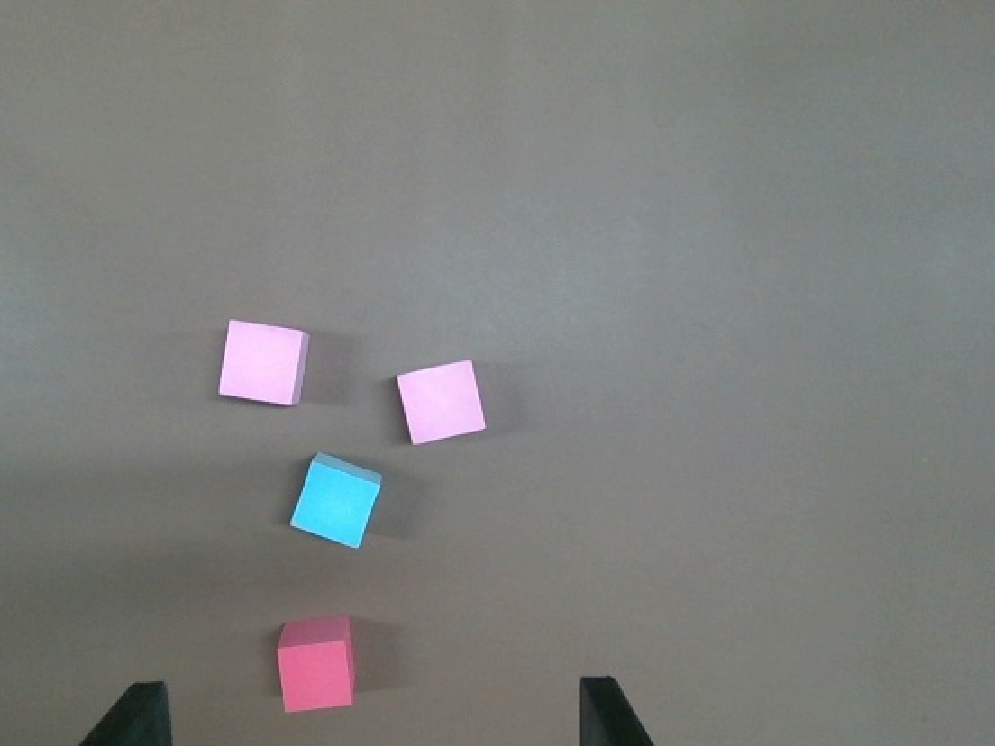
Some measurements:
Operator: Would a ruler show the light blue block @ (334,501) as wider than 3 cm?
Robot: yes
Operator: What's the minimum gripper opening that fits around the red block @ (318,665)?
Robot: 6.6 cm
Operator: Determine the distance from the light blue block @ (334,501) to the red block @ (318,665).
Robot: 14.1 cm
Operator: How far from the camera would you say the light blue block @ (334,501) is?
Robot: 58.5 cm
